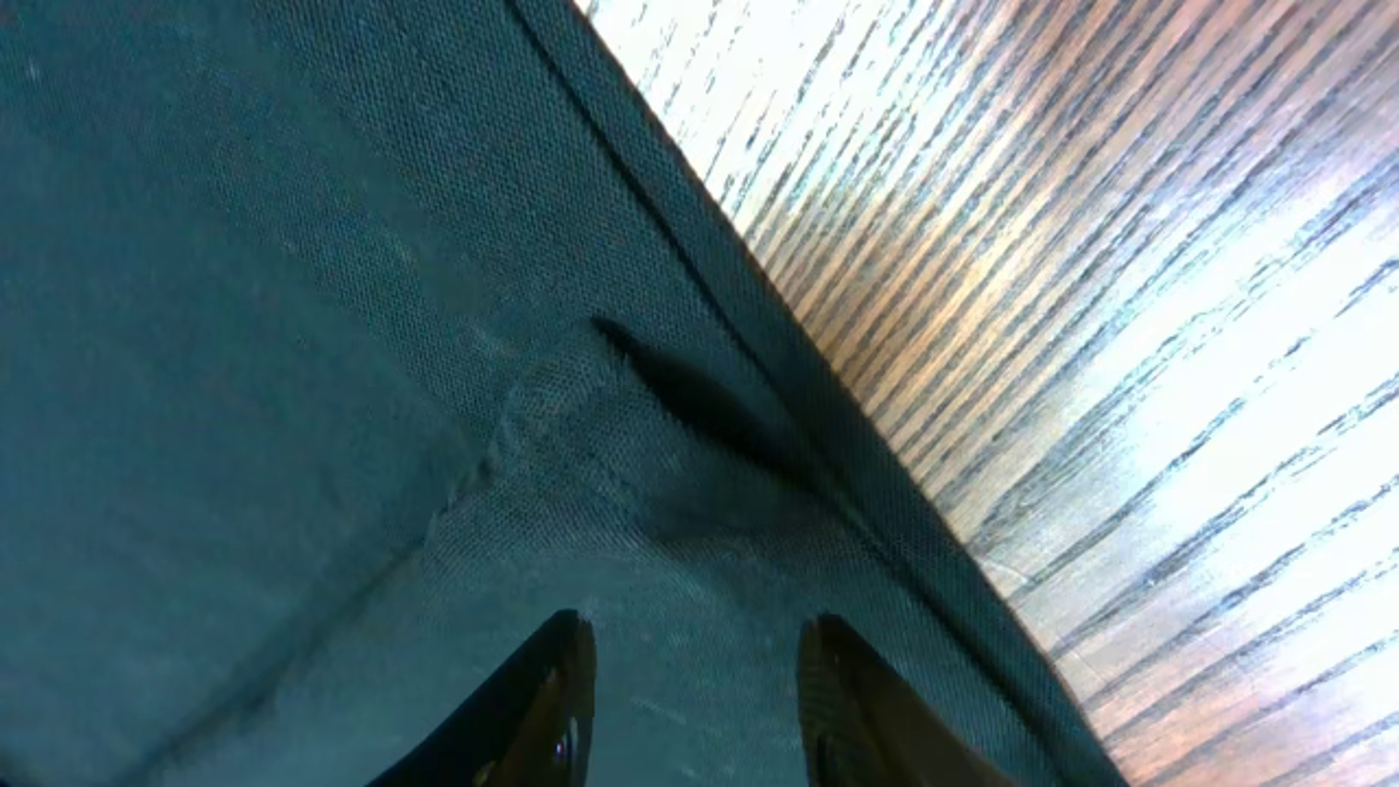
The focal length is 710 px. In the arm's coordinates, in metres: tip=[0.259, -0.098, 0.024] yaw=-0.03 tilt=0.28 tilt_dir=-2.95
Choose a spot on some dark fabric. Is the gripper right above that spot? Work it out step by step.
Dark fabric: at (425, 401)
Going straight down, the gripper lands at: (737, 525)
Gap right in the picture ≈ -0.063 m
Gap up in the picture ≈ 0.010 m
Picture right, in the arm's axes = (cos(yaw), sin(yaw)) = (cos(-0.03), sin(-0.03)) = (1.000, -0.030)
Picture up, in the arm's axes = (-sin(yaw), cos(yaw)) = (0.030, 1.000)
Move = gap right × picture right + gap up × picture up = -0.063 × (1.000, -0.030) + 0.010 × (0.030, 1.000) = (-0.063, 0.012) m
Goal = tip + move = (0.259, -0.098) + (-0.063, 0.012) = (0.196, -0.086) m
Length of the move = √((-0.063)² + 0.012²) = 0.064 m
Lined up (within 0.02 m)? 0.064 ≥ 0.02, so no
